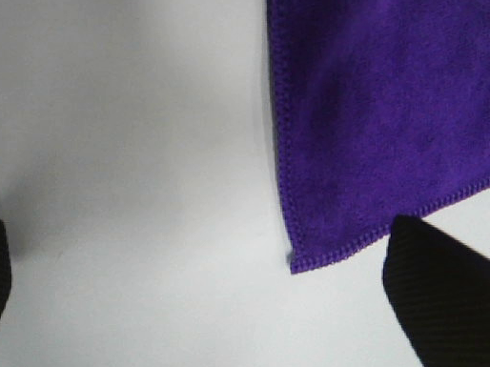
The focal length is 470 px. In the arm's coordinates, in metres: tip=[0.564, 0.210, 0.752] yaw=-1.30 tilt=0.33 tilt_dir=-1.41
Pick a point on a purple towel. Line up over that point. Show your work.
Purple towel: pixel (387, 10)
Going straight down, the gripper lands at: (176, 212)
Gap right in the image: about 0.063 m
Gap up in the image: about 0.056 m
Image right, in the arm's axes = (cos(yaw), sin(yaw)) = (cos(-1.30), sin(-1.30)) = (0.267, -0.964)
Image up, in the arm's axes = (-sin(yaw), cos(yaw)) = (0.964, 0.267)
Move = gap right * image right + gap up * image up = 0.063 * (0.267, -0.964) + 0.056 * (0.964, 0.267) = (0.071, -0.046) m
Target = tip + move = (0.564, 0.210) + (0.071, -0.046) = (0.635, 0.164) m
Distance to move = sqrt(0.071^2 + (-0.046)^2) = 0.085 m
Lined up before moving (within 0.02 m)? 0.085 >= 0.02, so no
